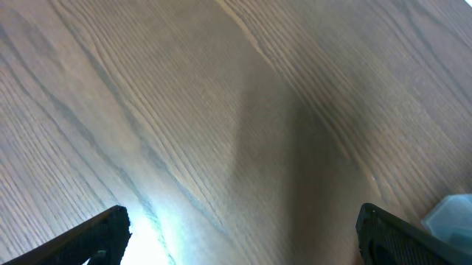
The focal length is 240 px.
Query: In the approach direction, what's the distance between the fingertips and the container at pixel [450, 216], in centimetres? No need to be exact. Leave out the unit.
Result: 16
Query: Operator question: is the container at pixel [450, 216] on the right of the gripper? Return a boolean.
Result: true
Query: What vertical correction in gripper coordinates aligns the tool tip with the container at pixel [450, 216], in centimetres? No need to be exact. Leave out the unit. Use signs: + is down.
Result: 16
